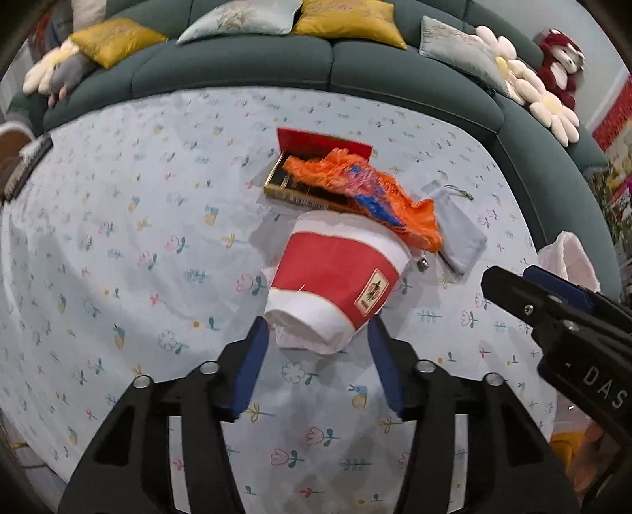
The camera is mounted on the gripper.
the spot at (216, 208) depth estimate:
0.207m
the spot at (402, 313) depth estimate:
0.186m
the spot at (340, 129) depth estimate:
0.281m
the spot at (270, 348) depth estimate:
0.163m
the spot at (322, 269) depth estimate:
0.144m
the spot at (175, 231) depth estimate:
0.192m
camera-to-spot at (136, 303) distance:
0.158m
